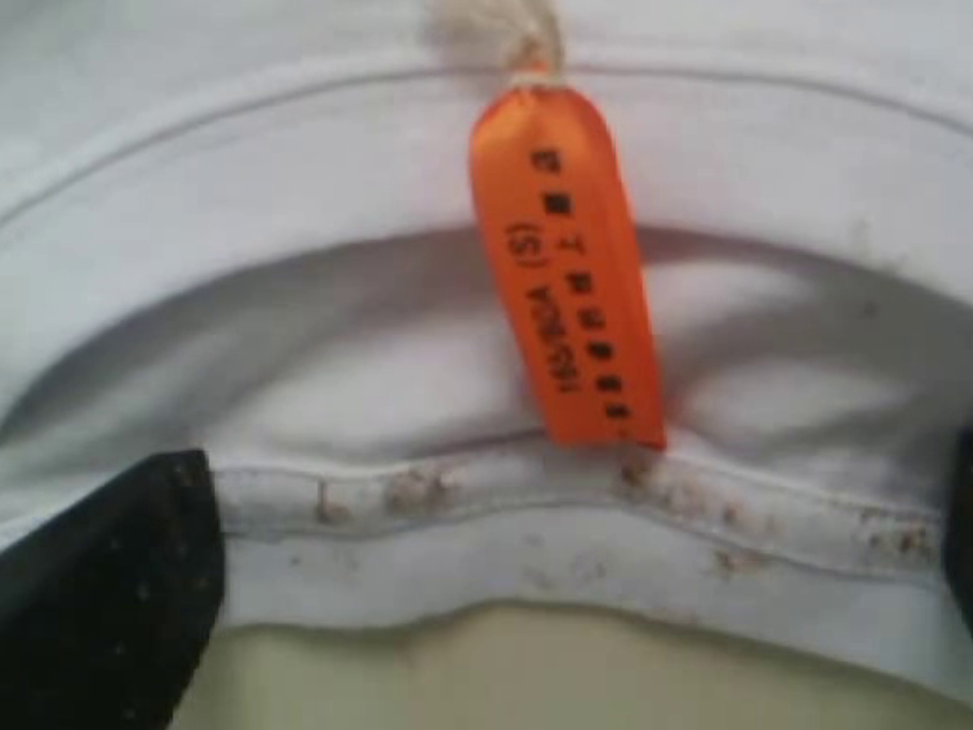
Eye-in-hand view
What's the distance from my viewpoint to the orange neck tag, in centimeters? Just the number. 9.9
What does the orange neck tag measure across, in centimeters? Just the number. 1.6
If you stretched a string from the white T-shirt located at (882, 75) straight to the orange neck tag located at (552, 210), how long would it be, in centimeters? Just the number. 3.8
